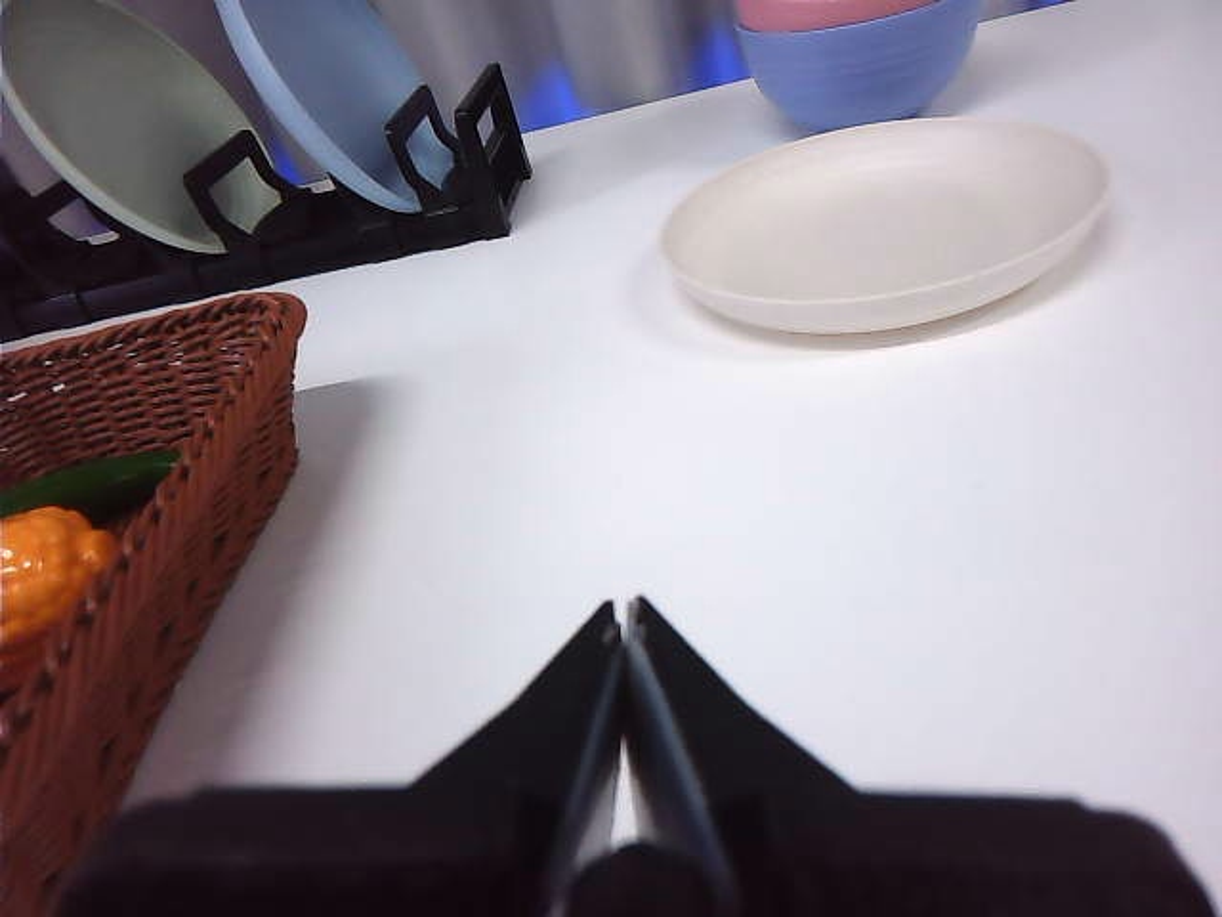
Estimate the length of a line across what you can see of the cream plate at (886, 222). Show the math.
True span ≈ 18.9 cm
Edges: (664, 255), (1105, 199)
Span in the image = √((1105 - 664)² + (255 - 199)²) = 445 px
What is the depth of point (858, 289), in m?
0.394
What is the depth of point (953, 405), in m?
0.316
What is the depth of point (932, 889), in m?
0.053
